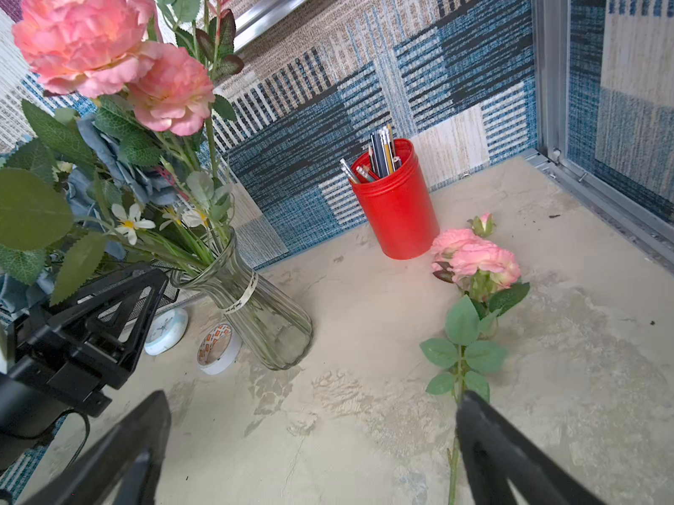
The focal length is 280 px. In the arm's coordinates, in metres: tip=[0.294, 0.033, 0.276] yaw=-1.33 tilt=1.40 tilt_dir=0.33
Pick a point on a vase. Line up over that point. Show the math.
Vase: pixel (269, 323)
Spot straight below the gripper: below the picture
Gap right in the picture ≈ -0.173 m
Gap up in the picture ≈ 0.217 m
Picture right, in the arm's axes = (cos(yaw), sin(yaw)) = (cos(-1.33), sin(-1.33)) = (0.238, -0.971)
Picture up, in the arm's axes = (-sin(yaw), cos(yaw)) = (0.971, 0.238)
Move = gap right × picture right + gap up × picture up = -0.173 × (0.238, -0.971) + 0.217 × (0.971, 0.238) = (0.170, 0.220) m
Goal = tip + move = (0.294, 0.033) + (0.170, 0.220) = (0.464, 0.253) m
Distance to move = √(0.170² + 0.220²) = 0.278 m
Lined up before the move (within 0.02 m)? 0.278 ≥ 0.02, so no
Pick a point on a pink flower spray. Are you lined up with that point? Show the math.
Pink flower spray: pixel (479, 257)
Spot straight below the gripper: below the picture
Gap right in the picture ≈ 0.111 m
Gap up in the picture ≈ 0.227 m
Picture right, in the arm's axes = (cos(yaw), sin(yaw)) = (cos(-1.33), sin(-1.33)) = (0.238, -0.971)
Picture up, in the arm's axes = (-sin(yaw), cos(yaw)) = (0.971, 0.238)
Move = gap right × picture right + gap up × picture up = 0.111 × (0.238, -0.971) + 0.227 × (0.971, 0.238) = (0.247, -0.054) m
Goal = tip + move = (0.294, 0.033) + (0.247, -0.054) = (0.541, -0.021) m
Distance to move = √(0.247² + (-0.054)²) = 0.253 m
Lined up (within 0.02 m)? 0.253 ≥ 0.02, so no
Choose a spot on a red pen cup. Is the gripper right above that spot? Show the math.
Red pen cup: pixel (398, 210)
Spot straight below the gripper: below the picture
Gap right in the picture ≈ 0.044 m
Gap up in the picture ≈ 0.332 m
Picture right, in the arm's axes = (cos(yaw), sin(yaw)) = (cos(-1.33), sin(-1.33)) = (0.238, -0.971)
Picture up, in the arm's axes = (-sin(yaw), cos(yaw)) = (0.971, 0.238)
Move = gap right × picture right + gap up × picture up = 0.044 × (0.238, -0.971) + 0.332 × (0.971, 0.238) = (0.333, 0.036) m
Goal = tip + move = (0.294, 0.033) + (0.333, 0.036) = (0.627, 0.069) m
Distance to move = √(0.333² + 0.036²) = 0.335 m
Lined up (within 0.02 m)? 0.335 ≥ 0.02, so no
